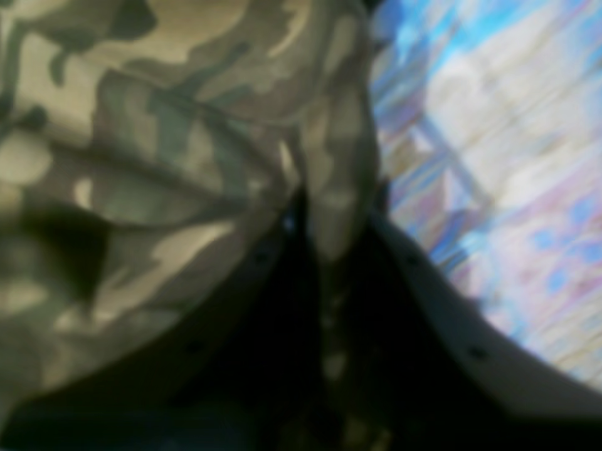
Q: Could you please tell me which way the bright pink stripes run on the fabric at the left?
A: It has a camouflage pattern, not pink stripes.
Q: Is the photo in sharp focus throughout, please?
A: No, much of the photo is blurry.
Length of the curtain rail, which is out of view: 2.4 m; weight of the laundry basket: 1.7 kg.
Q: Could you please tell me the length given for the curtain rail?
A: The curtain rail's length is given as 2.4 m.
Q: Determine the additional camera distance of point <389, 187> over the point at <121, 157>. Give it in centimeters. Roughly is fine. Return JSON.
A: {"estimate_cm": 4}
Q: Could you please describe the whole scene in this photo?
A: A blurry close-up shows crumpled camouflage-patterned fabric filling much of the left side, with deep folds and shadows. On the right is a pale surface with blue and pinkish patches, and a dark blurred shape lies across the bottom.
